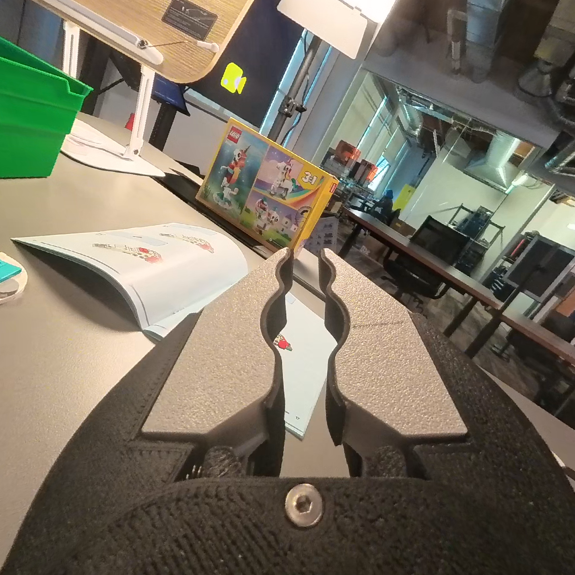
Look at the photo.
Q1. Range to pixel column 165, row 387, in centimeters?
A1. Approx. 7.6 centimeters.

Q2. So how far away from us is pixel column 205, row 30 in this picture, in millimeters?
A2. Approx. 429 millimeters.

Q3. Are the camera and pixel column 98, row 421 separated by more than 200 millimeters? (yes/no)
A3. No.

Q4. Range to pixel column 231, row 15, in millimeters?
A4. Approx. 423 millimeters.

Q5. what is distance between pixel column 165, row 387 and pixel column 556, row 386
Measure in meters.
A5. Approx. 2.252 meters.

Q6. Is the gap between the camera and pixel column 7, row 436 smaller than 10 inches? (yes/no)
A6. Yes.

